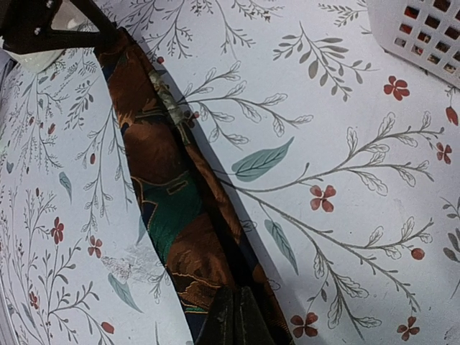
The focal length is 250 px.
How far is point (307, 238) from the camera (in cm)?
10.8
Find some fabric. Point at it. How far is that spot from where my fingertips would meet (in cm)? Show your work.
Where the fingertips would meet: at (234, 296), depth ≈ 9.3 cm
Fabric: at (203, 248), depth ≈ 10.8 cm
Forward = object depth − fingertip depth = 10.8 − 9.3 = 1.5 cm
Right of the fingertips ≈ -1.4 cm
Down from the fingertips ≈ -1.7 cm
Total distance = √(forward² + right² + down²) = √(1.5² + (-1.4)² + (-1.7)²) = 2.7 cm
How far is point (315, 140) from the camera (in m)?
0.119
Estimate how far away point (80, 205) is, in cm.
15.0
